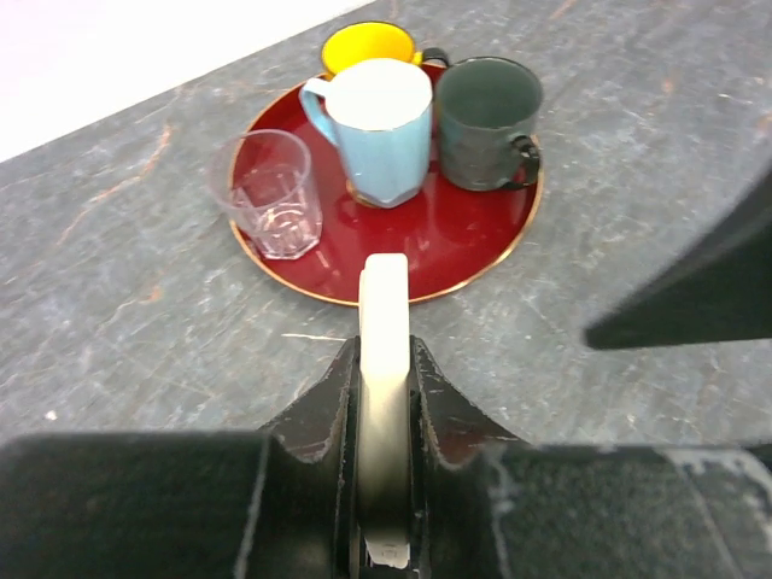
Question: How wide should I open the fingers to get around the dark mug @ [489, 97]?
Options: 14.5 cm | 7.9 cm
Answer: 7.9 cm

